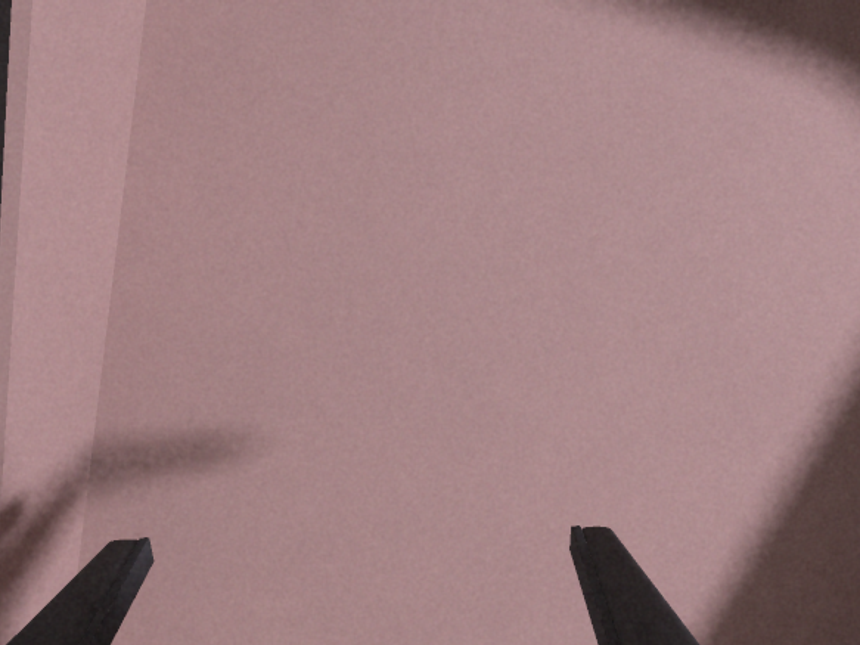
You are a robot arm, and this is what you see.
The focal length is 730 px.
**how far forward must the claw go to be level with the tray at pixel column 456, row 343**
approx. 4.6 cm

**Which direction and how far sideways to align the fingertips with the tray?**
1.6 cm to the right

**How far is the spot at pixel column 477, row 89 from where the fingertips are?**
approx. 7.7 cm

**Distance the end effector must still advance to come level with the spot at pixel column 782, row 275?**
approx. 4.3 cm

